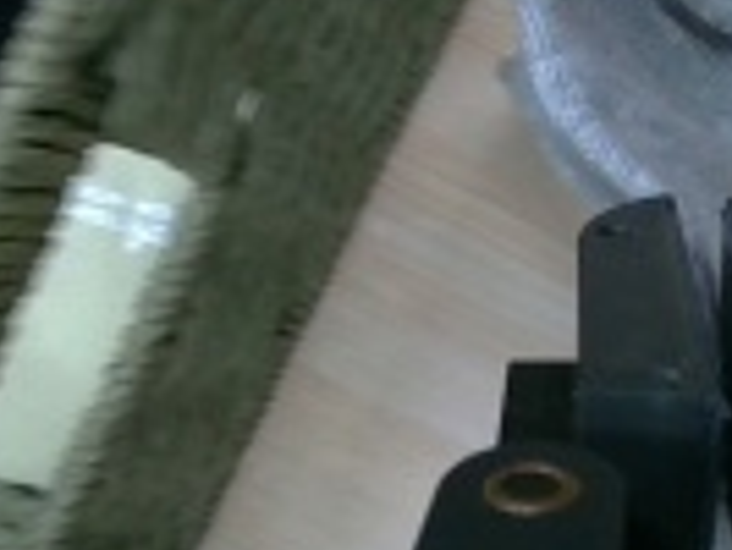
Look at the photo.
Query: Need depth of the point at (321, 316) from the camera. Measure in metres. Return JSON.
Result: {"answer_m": 0.261}
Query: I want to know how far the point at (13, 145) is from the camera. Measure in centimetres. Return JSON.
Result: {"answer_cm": 14.8}
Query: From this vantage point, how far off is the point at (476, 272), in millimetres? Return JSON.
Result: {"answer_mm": 251}
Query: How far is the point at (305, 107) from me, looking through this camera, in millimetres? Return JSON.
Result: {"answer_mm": 210}
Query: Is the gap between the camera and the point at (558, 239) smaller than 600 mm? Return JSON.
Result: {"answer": true}
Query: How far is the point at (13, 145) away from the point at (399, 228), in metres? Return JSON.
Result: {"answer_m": 0.119}
